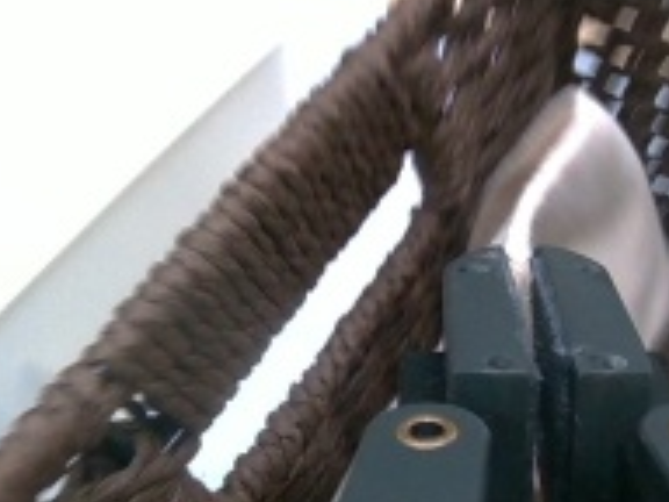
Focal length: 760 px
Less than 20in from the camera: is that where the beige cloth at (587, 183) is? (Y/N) Y.
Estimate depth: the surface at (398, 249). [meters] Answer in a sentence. In camera coordinates, the surface at (398, 249) has a depth of 0.174m.
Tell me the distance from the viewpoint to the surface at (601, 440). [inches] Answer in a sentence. The z-distance from the camera to the surface at (601, 440) is 3.0in.
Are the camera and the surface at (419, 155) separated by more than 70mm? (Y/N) Y.
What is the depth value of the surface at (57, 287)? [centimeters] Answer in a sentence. The distance from the camera to the surface at (57, 287) is 19.1cm.
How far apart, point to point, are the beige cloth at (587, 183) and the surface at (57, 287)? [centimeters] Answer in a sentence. The vector from the beige cloth at (587, 183) to the surface at (57, 287) has a length of 12.7cm.
